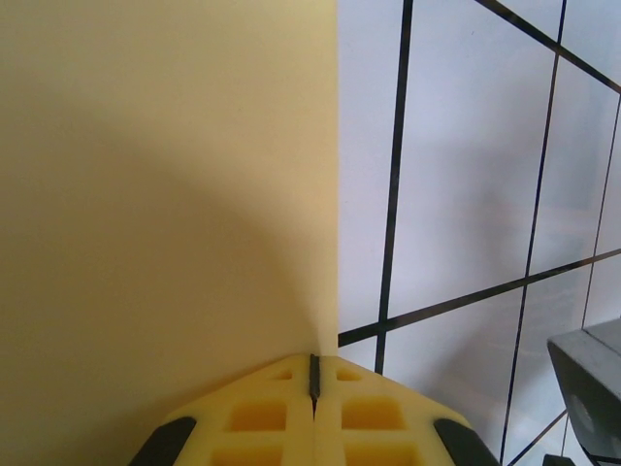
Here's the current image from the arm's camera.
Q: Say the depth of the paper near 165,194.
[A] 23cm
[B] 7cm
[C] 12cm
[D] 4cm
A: [B]
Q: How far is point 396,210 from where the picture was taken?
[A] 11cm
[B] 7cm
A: [A]
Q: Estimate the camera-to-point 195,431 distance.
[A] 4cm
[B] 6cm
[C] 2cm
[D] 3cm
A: [B]
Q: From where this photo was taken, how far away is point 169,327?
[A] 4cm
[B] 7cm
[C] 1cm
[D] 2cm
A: [B]
